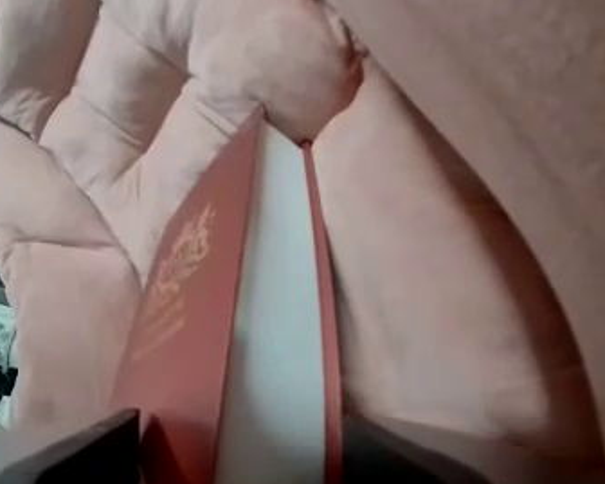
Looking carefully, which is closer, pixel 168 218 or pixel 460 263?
pixel 460 263

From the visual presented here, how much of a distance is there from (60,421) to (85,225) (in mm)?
247

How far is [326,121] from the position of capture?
7.39 inches

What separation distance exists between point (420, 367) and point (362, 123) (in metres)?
0.115

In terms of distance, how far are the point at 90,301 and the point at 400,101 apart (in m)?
0.343

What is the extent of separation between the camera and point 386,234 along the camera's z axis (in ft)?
0.384

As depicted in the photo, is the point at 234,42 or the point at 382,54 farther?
the point at 234,42

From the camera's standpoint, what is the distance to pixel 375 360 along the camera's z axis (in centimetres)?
12.6

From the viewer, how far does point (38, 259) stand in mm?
244

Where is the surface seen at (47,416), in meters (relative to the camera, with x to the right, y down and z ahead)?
(-0.249, 0.174, 0.160)

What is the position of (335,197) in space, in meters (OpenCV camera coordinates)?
(0.018, -0.024, 0.146)

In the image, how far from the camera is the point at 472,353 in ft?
0.268

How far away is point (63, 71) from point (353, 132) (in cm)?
33.8

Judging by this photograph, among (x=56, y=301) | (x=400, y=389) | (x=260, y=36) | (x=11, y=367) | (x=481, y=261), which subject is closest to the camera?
(x=481, y=261)

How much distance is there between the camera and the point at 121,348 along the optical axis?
0.804 ft

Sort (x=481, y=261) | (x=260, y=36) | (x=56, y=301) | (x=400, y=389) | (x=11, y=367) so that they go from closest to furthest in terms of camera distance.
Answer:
(x=481, y=261)
(x=400, y=389)
(x=260, y=36)
(x=56, y=301)
(x=11, y=367)

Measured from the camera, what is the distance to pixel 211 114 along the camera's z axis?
0.681 ft

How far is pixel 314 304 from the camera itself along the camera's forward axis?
0.337 ft

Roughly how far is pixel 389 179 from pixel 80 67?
346 millimetres

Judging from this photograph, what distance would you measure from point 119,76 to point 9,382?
9.616 feet

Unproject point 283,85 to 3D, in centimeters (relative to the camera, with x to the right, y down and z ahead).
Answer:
(-0.9, -10.5, 17.3)

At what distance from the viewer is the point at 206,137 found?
0.713 feet

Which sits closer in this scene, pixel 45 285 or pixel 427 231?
pixel 427 231
